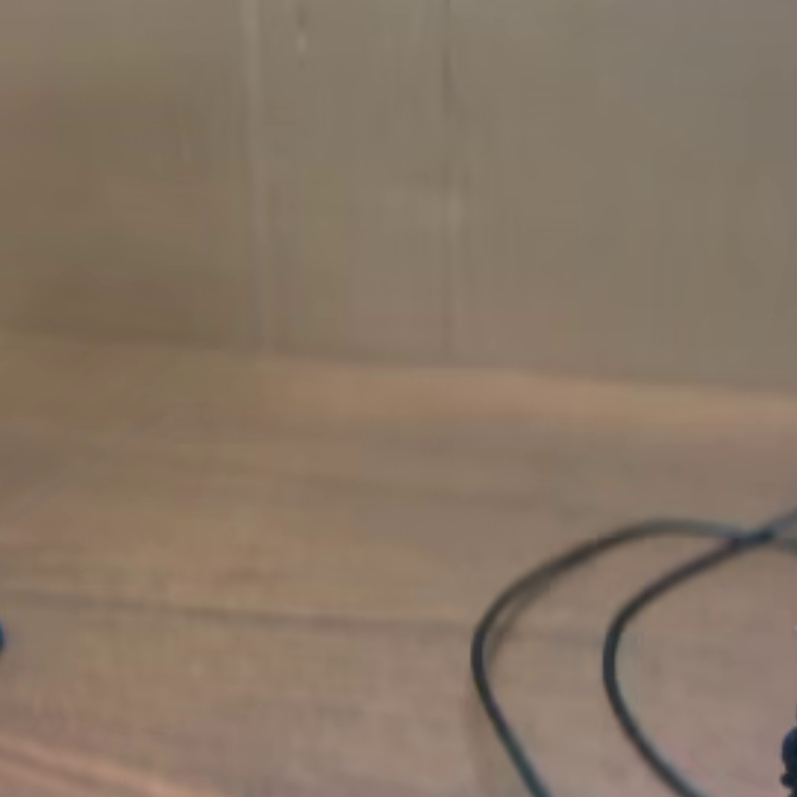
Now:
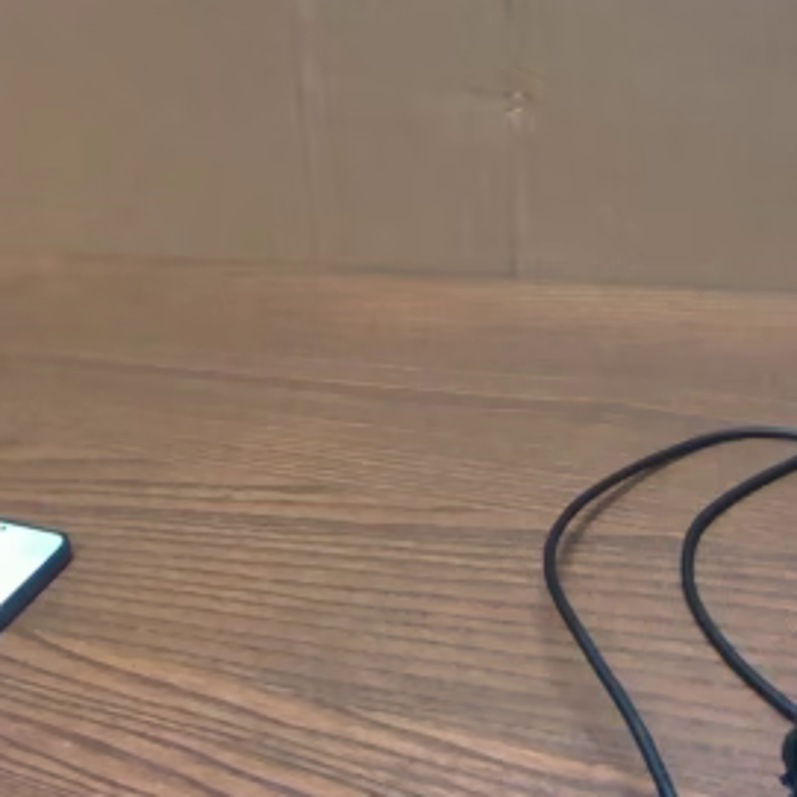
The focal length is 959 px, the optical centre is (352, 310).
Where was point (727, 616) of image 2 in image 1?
[647, 712]
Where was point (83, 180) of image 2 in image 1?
[27, 255]
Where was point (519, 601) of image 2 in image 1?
[447, 697]
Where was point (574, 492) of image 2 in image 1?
[503, 585]
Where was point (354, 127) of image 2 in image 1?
[297, 214]
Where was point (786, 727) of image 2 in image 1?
out of view
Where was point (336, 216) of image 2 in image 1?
[278, 299]
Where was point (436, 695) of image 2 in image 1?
[364, 794]
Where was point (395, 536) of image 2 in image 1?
[328, 629]
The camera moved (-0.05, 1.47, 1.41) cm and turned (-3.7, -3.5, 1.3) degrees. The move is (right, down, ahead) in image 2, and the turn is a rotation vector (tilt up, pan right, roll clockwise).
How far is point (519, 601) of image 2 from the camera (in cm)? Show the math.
Same point in image 1: (447, 697)
Lens distortion: small
With the camera's turn undone = (447, 697) rotated by (3.7, 3.5, -1.3) degrees = (512, 627)
Shift in y = 627 - 601 = 26 px
Pixels from centre = 627 - 310 = 317 px
Depth = (focal length * move down - pixels from centre * move ahead) / shift = (959 * 1.47 - 317 * 1.41) / 26 = (1409.73 - 446.97) / 26 = 962.76 / 26 = 37.0 cm
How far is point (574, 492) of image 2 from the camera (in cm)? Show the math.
Same point in image 1: (503, 585)
Lens distortion: small
With the camera's turn undone = (503, 585) rotated by (3.7, 3.5, -1.3) degrees = (566, 518)
Shift in y = 518 - 492 = 26 px
Pixels from centre = 518 - 310 = 208 px
Depth = (focal length * move down - pixels from centre * move ahead) / shift = (959 * 1.47 - 208 * 1.41) / 26 = (1409.73 - 293.28) / 26 = 1116.45 / 26 = 42.9 cm
